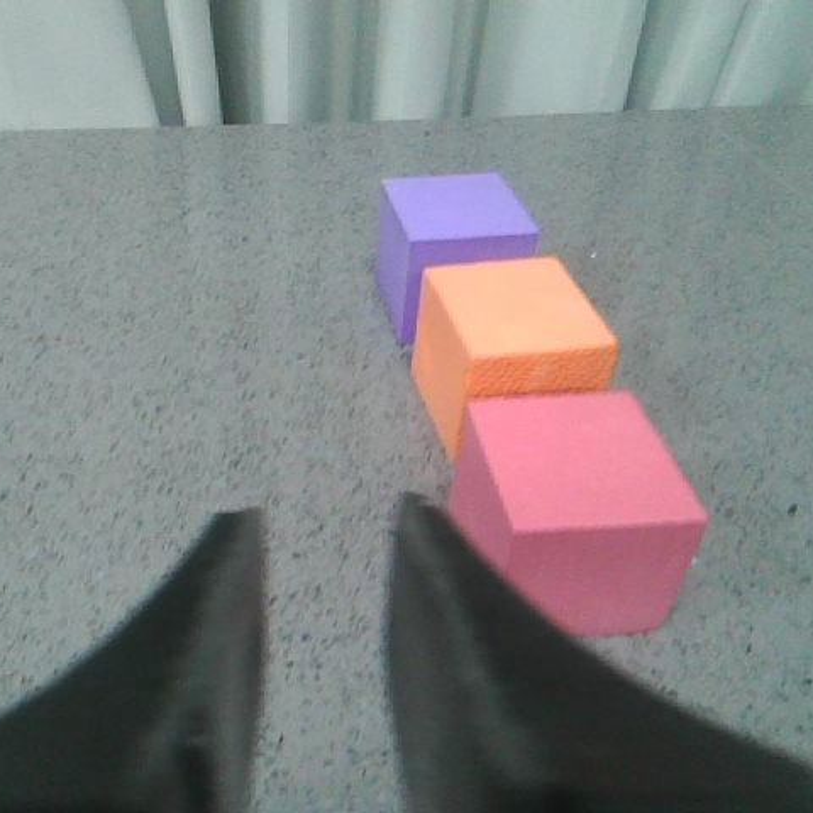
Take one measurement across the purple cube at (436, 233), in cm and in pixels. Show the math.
Actual span ≈ 7.7 cm
Opposite edges: (378, 275), (505, 184)
Span in pixels = √((505 − 378)² + (275 − 184)²) = 156 px
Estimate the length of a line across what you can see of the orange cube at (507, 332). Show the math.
Actual span ≈ 8.4 cm
Opposite edges: (414, 375), (586, 297)
Span in pixels = √((586 − 414)² + (375 − 297)²) = 189 px
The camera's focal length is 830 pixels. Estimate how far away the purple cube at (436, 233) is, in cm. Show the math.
Depth = focal length × actual span ÷ span in pixels = 830 × 7.7 ÷ 156 = 41.0 cm
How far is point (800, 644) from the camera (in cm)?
28.1
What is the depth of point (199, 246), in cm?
47.7
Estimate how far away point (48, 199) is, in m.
0.516
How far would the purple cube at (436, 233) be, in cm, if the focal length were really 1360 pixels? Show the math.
Depth = focal length × actual span ÷ span in pixels = 1360 × 7.7 ÷ 156 = 67.1 cm
